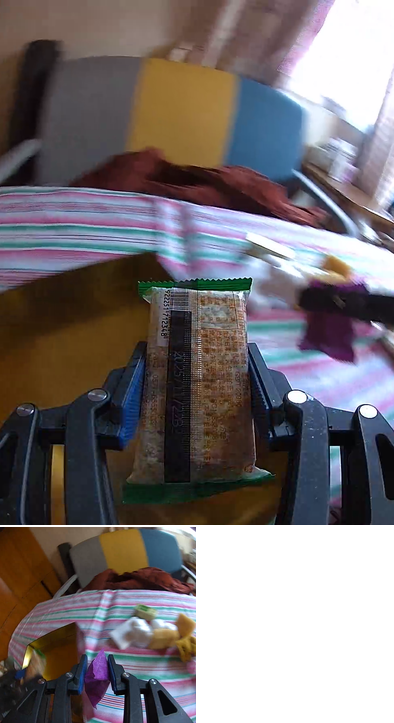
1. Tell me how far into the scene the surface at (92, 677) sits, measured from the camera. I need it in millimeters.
87 mm
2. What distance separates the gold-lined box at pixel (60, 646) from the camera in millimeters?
314 mm
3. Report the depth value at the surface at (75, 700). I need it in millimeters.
179 mm
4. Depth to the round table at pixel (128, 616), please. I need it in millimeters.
295 mm
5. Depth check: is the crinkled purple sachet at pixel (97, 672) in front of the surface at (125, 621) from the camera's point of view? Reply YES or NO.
YES
